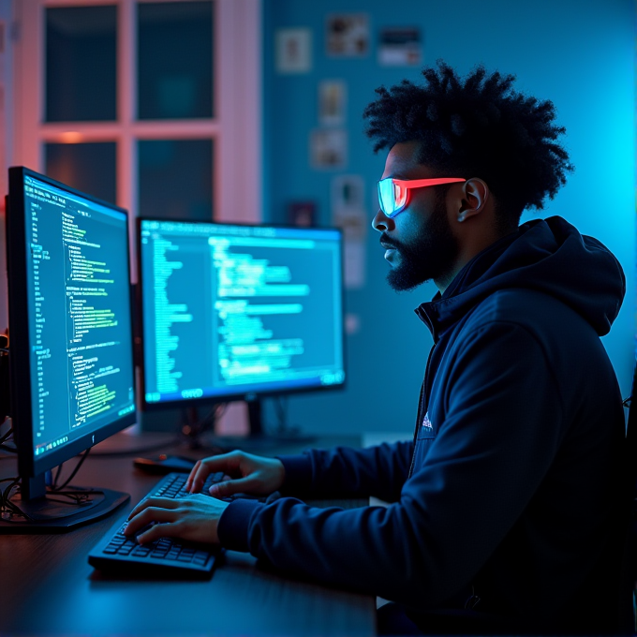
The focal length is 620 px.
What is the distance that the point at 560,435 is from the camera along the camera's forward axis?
0.79 meters

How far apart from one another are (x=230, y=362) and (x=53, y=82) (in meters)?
2.02

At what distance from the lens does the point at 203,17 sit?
8.93 ft

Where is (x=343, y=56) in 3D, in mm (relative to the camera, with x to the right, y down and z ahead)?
(104, -1096, 2615)

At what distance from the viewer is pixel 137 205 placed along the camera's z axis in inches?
108

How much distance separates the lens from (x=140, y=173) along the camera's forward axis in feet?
9.36

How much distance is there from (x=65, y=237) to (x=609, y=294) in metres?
0.84

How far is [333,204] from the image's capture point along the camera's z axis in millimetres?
2635

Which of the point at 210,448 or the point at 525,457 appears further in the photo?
the point at 210,448

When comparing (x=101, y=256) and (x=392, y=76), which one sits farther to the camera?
(x=392, y=76)

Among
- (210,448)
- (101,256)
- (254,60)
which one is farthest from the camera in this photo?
(254,60)

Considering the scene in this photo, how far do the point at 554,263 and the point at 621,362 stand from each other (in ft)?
6.37

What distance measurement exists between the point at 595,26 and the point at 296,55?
1.23 meters

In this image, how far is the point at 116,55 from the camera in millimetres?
2766

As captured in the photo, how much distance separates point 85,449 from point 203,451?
56cm

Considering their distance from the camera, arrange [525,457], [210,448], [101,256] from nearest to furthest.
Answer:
[525,457]
[101,256]
[210,448]

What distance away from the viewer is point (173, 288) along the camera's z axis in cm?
145

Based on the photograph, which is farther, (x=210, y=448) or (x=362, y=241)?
(x=362, y=241)

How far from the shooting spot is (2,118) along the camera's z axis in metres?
2.58

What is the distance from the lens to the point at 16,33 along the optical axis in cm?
269

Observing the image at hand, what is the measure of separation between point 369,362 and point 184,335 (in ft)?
4.32

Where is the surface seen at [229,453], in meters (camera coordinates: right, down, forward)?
(-0.16, 0.25, 1.15)

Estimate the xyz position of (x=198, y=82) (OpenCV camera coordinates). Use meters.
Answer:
(-0.54, -1.05, 2.79)
